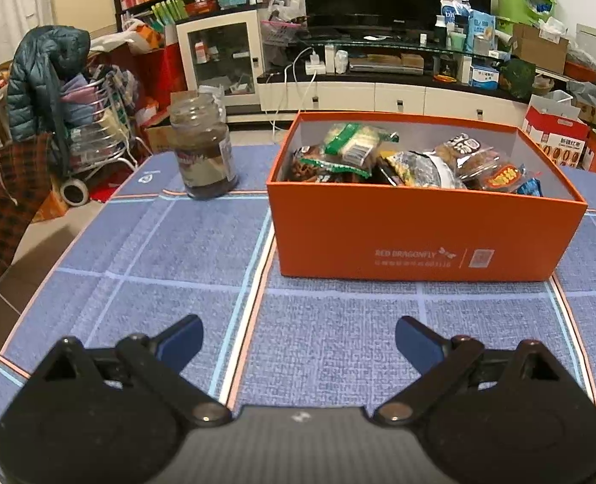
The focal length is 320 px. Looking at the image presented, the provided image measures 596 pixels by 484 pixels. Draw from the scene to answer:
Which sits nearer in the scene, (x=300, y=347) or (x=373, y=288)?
(x=300, y=347)

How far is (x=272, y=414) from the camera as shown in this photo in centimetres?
5.9

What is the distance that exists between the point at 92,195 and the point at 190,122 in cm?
124.6

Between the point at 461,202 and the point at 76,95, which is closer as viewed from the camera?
the point at 461,202

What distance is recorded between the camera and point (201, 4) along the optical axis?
4.228 ft

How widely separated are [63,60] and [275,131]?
3.634 feet

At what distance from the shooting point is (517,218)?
0.710 feet

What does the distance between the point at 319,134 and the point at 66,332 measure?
374 mm

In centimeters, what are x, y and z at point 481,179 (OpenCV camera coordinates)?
(16.4, -5.7, 24.8)

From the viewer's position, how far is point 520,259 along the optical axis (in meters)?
0.245

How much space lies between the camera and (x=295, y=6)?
1.402m

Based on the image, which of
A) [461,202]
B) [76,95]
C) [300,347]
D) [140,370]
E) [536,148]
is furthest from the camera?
[76,95]

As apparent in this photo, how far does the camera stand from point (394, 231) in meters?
0.246

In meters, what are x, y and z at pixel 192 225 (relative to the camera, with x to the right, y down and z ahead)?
(-0.132, -0.021, 0.384)

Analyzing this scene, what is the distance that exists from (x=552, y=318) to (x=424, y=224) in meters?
0.171

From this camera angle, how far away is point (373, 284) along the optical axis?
290 millimetres

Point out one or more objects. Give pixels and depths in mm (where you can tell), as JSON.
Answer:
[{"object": "orange box", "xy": [421, 236], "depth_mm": 245}, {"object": "glass jar", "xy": [204, 146]}, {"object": "snacks", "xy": [400, 158], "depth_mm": 276}]

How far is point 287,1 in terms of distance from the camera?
1448 millimetres
